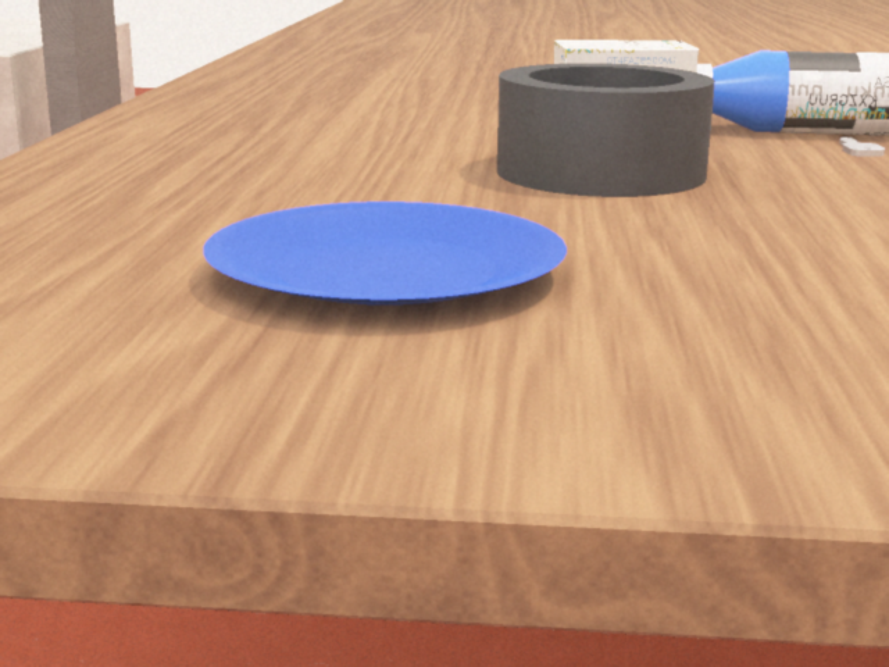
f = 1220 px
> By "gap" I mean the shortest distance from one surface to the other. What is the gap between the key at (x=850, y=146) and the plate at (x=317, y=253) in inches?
approximately 11 inches
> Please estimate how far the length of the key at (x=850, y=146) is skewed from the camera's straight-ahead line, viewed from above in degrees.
approximately 3 degrees
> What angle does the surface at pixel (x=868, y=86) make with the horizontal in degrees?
approximately 72 degrees
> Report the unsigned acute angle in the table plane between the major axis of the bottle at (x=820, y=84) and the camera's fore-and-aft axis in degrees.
approximately 85 degrees
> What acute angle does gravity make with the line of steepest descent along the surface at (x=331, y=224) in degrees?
approximately 68 degrees
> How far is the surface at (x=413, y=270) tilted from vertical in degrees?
approximately 90 degrees
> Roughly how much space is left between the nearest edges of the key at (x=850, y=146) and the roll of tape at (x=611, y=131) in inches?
approximately 4 inches
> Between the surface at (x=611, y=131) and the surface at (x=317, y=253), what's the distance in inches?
approximately 7 inches
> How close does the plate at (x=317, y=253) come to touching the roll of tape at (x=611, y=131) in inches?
approximately 3 inches
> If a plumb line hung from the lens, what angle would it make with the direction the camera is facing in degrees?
approximately 70 degrees
